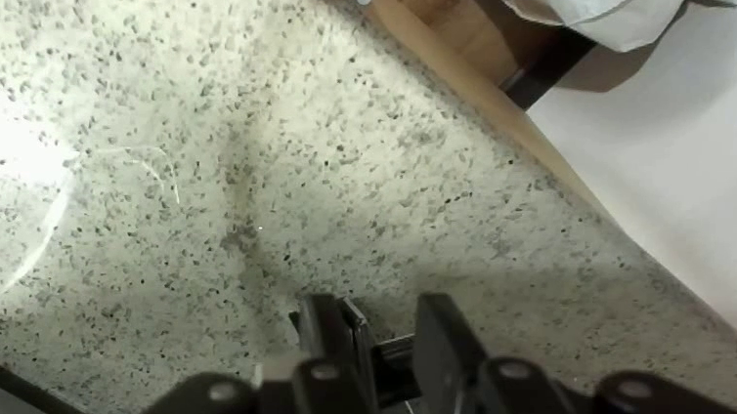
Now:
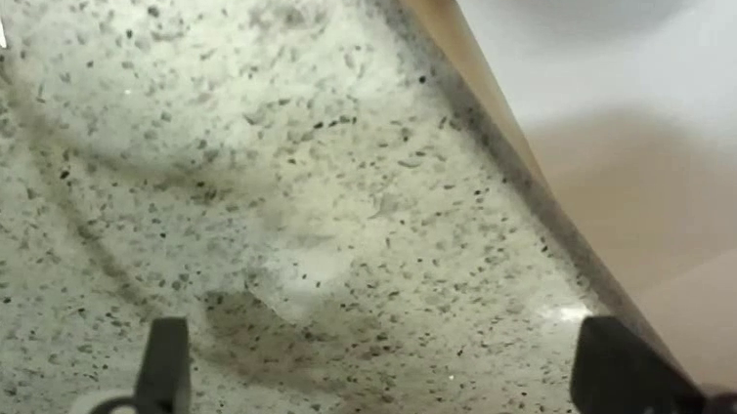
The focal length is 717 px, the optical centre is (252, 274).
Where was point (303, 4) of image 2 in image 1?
[429, 129]
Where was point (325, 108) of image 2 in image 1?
[450, 189]
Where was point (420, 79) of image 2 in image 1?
[509, 161]
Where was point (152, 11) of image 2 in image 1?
[339, 148]
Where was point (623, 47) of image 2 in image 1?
[681, 126]
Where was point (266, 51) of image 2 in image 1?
[409, 160]
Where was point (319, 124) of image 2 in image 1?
[448, 200]
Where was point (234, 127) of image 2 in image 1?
[393, 210]
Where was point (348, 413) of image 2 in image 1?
out of view
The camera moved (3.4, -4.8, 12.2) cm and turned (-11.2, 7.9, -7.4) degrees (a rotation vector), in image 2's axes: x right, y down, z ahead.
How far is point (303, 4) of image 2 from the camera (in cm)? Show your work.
Match in image 1: (429, 129)
Lens distortion: small
With the camera's turn undone = (429, 129) rotated by (11.2, -7.9, 7.4) degrees = (361, 0)
Disparity in x = 361 - 303 = 58 px
Pixels from centre = 361 - 252 = 109 px
Depth = (focal length × move right - pixels from centre × move ahead) / disparity = (717 × 3.4 - 109 × 12.2) / 58 = (2437.8 - 1329.8) / 58 = 1108 / 58 = 19.1 cm
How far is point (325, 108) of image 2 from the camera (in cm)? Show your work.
Match in image 1: (450, 189)
Lens distortion: small
With the camera's turn undone = (450, 189) rotated by (11.2, -7.9, 7.4) degrees = (371, 67)
Disparity in x = 371 - 325 = 46 px
Pixels from centre = 371 - 252 = 119 px
Depth = (focal length × move right - pixels from centre × move ahead) / disparity = (717 × 3.4 - 119 × 12.2) / 46 = (2437.8 - 1451.8) / 46 = 986 / 46 = 21.4 cm
